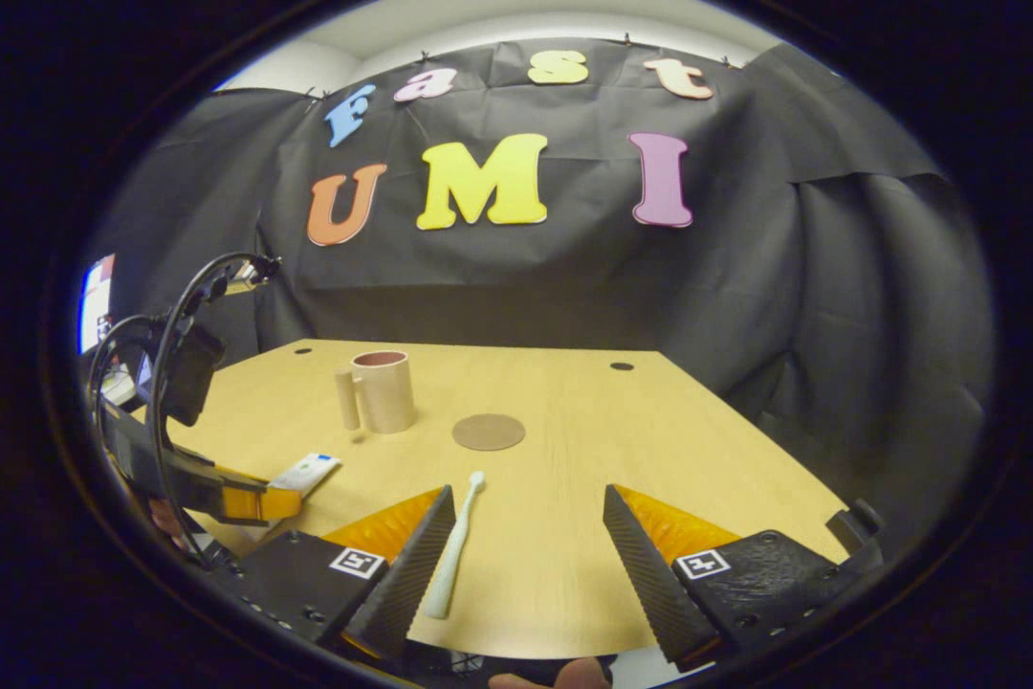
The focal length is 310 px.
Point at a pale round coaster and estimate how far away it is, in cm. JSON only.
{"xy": [487, 432], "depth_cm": 34.9}
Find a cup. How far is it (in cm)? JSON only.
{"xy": [372, 384], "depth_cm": 30.8}
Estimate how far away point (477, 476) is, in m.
0.255
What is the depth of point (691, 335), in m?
0.695
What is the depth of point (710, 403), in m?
0.421
